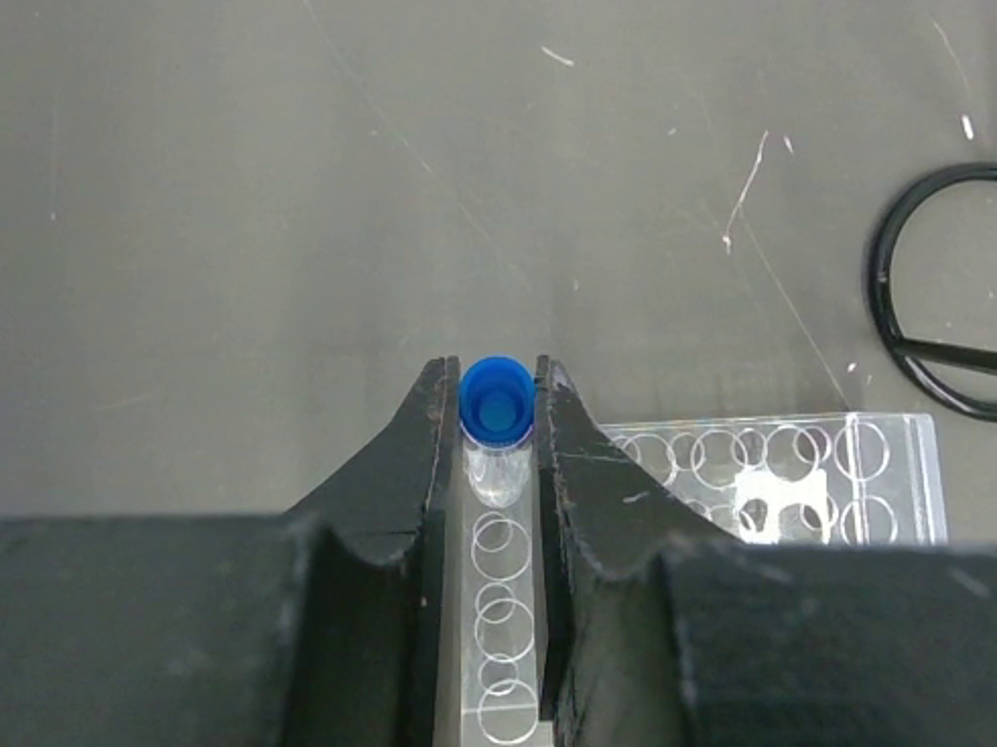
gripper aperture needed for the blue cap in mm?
12 mm.
